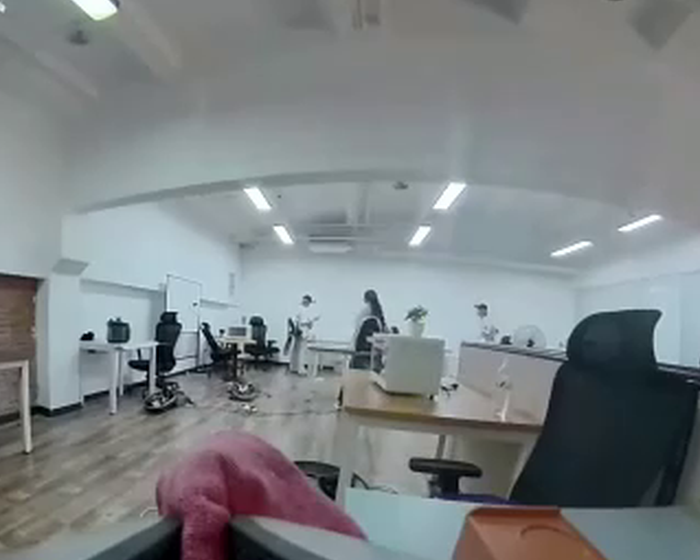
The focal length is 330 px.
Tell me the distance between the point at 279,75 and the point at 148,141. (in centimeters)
123.9 cm
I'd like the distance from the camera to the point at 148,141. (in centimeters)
250.6 cm
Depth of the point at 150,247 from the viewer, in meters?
3.880 m
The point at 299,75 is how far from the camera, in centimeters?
253.7 cm
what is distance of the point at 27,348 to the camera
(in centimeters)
203.1 cm
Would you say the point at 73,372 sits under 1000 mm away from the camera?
nope
